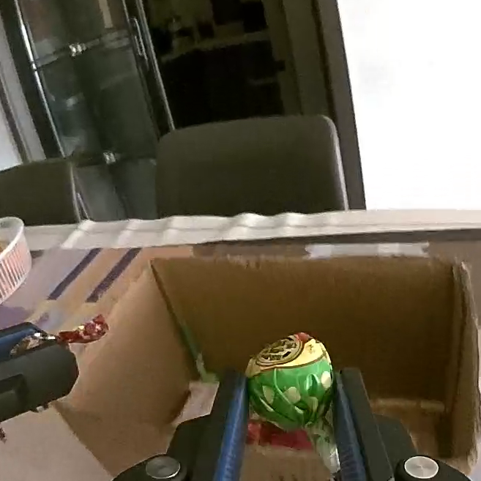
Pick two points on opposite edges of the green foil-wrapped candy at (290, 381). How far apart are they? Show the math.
Actual size: about 2.4 cm
Opposite edges: (280, 340), (302, 428)
Apparent size = sqrt((302 - 280)^2 + (428 - 340)^2) = 91 px
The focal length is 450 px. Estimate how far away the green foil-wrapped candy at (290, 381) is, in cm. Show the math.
Distance from the camera = focal length * actual size / apparent size = 450 * 2.4 / 91 = 11.9 cm
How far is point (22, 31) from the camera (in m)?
1.535
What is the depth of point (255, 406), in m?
0.111
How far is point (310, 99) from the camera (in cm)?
152.3
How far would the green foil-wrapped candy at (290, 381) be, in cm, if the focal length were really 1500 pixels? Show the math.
Distance from the camera = focal length * actual size / apparent size = 1500 * 2.4 / 91 = 39.6 cm
